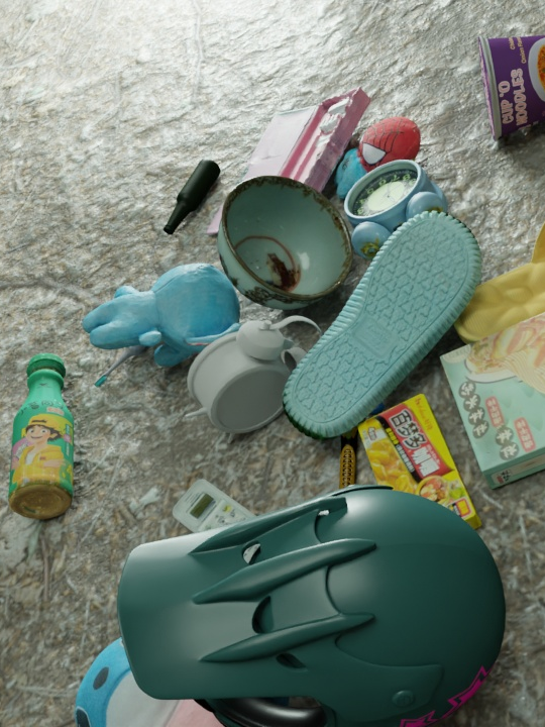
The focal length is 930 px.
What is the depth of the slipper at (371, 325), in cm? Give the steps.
Edges: (462, 222), (308, 436)
True size parallel to the image plane ≈ 27.2 cm
Size in the image = sqrt((462 - 308)^2 + (436 - 222)^2) = 264 px
Depth = focal length * true size / size in the image = 930 * 27.2 / 264 = 95.8 cm
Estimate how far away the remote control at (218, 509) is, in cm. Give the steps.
Edges: (193, 482), (246, 520)
True size parallel to the image plane ≈ 6.5 cm
Size in the image = sqrt((246 - 193)^2 + (520 - 482)^2) = 65 px
Depth = focal length * true size / size in the image = 930 * 6.5 / 65 = 93.0 cm
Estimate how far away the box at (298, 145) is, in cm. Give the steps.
Edges: (243, 179), (366, 94)
True size parallel to the image plane ≈ 19.8 cm
Size in the image = sqrt((366 - 243)^2 + (179 - 94)^2) = 150 px
Depth = focal length * true size / size in the image = 930 * 19.8 / 150 = 122.8 cm
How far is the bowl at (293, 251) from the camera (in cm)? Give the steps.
Edges: (216, 242), (351, 242)
True size parallel to the image plane ≈ 15.5 cm
Size in the image = 351 - 216 = 135 px
Depth = focal length * true size / size in the image = 930 * 15.5 / 135 = 106.8 cm
